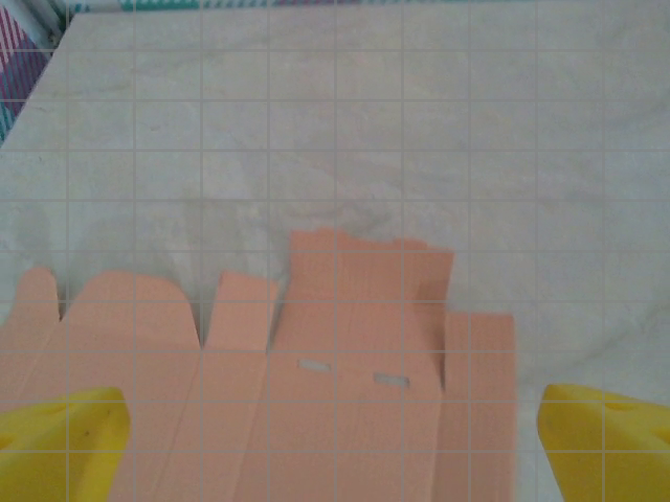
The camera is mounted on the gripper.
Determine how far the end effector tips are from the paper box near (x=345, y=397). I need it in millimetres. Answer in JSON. {"answer_mm": 147}
